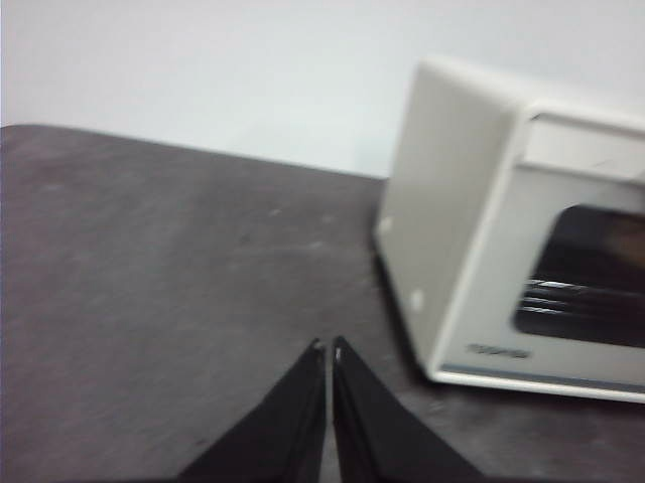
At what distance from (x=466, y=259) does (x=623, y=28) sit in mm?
597

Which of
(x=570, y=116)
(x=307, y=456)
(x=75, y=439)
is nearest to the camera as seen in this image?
(x=307, y=456)

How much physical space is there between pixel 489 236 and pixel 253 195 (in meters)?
0.381

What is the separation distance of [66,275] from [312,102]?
42.3cm

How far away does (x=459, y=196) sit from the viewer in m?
0.276

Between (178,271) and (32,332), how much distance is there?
0.396 feet

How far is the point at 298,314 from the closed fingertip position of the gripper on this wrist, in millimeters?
258

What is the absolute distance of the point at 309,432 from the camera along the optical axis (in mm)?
85

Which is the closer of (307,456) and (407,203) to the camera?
(307,456)

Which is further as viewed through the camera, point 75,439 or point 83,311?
point 83,311

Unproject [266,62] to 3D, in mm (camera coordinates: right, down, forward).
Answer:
(-89, -250, 640)

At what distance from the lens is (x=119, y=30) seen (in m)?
0.610

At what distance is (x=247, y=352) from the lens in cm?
32.5

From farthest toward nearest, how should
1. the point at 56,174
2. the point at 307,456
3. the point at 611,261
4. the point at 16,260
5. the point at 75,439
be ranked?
the point at 56,174, the point at 16,260, the point at 611,261, the point at 75,439, the point at 307,456

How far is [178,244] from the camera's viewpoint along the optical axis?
44.1 centimetres

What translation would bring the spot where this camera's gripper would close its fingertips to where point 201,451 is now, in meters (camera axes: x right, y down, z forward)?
(-0.071, 0.085, 0.128)

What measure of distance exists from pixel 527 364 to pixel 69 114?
668 mm

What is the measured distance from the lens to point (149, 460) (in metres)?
0.241

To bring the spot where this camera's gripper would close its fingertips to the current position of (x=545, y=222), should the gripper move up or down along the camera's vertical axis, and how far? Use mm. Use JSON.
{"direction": "up", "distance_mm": 40}

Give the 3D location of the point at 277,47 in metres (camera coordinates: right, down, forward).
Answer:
(-0.072, -0.268, 0.632)

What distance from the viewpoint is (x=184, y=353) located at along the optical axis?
313mm

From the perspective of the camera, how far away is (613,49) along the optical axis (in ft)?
2.156

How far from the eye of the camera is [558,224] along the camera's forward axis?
250 millimetres

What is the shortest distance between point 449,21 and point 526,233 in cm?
48.3

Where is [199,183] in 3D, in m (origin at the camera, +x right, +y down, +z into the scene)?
(-0.166, -0.074, 0.581)

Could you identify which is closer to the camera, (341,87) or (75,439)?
(75,439)

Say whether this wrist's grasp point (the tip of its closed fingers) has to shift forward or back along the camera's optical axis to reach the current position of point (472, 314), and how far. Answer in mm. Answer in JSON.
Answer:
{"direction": "forward", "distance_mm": 152}
